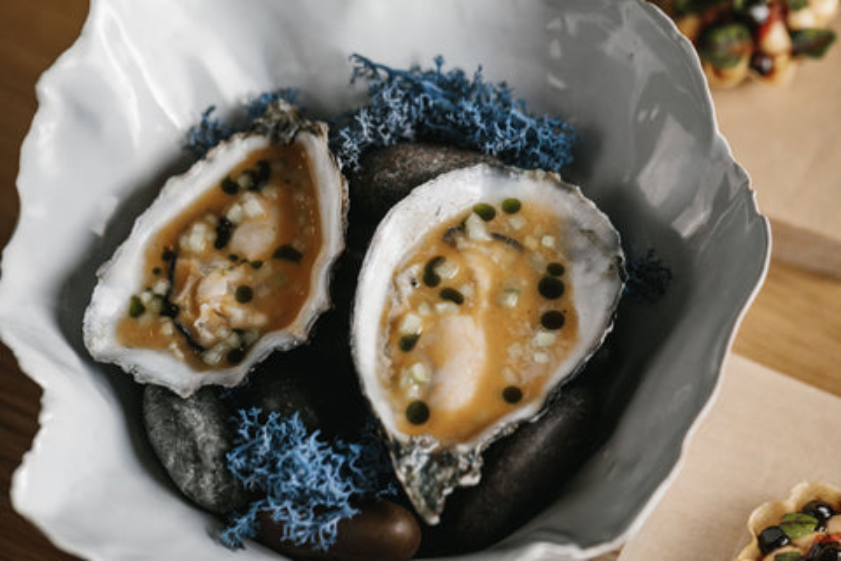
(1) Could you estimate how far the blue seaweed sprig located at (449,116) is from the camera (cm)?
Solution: 40.1 centimetres
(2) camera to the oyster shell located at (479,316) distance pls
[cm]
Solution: 37.5 centimetres
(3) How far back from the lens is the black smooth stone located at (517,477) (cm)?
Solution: 35.4 centimetres
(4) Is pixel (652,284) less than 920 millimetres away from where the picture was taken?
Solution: Yes
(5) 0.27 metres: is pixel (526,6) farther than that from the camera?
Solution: Yes
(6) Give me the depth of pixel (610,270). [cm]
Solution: 37.3 centimetres
